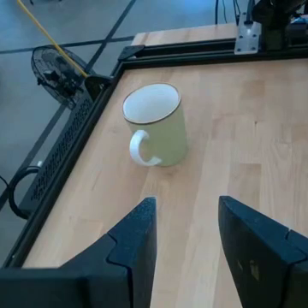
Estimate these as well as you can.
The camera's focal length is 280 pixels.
Question: Does the hand's line of travel pass the pale mug @ (157, 120) at a distance of 20 millimeters or less? Yes or no?
Answer: No.

Question: Measured only along the gripper's pointing direction, how far away from the fingertips is the pale mug @ (157, 120)? [millimetres]
Answer: 295 millimeters.

